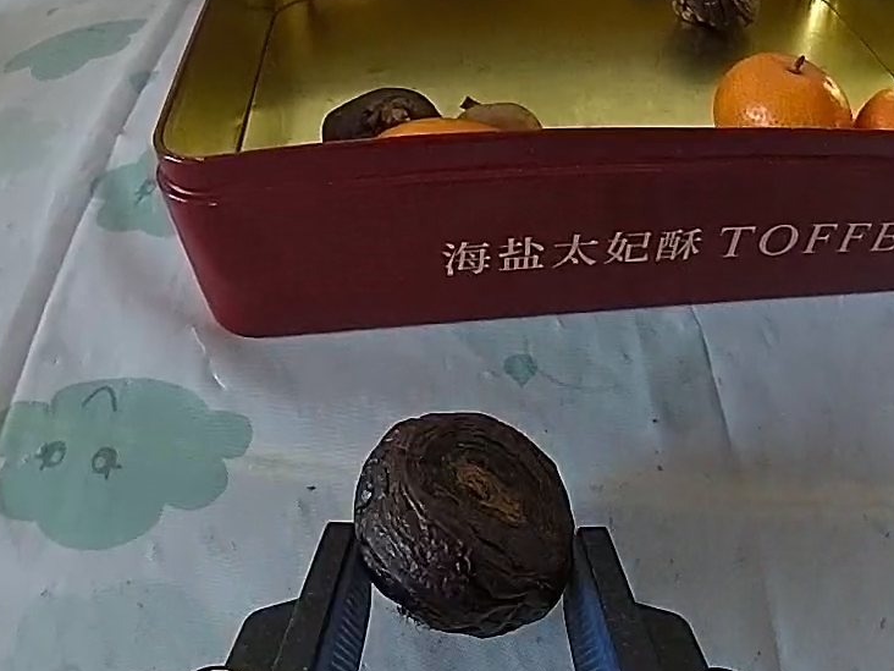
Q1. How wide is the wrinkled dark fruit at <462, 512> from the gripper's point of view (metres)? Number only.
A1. 0.033

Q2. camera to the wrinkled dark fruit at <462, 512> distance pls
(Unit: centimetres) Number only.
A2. 10.7

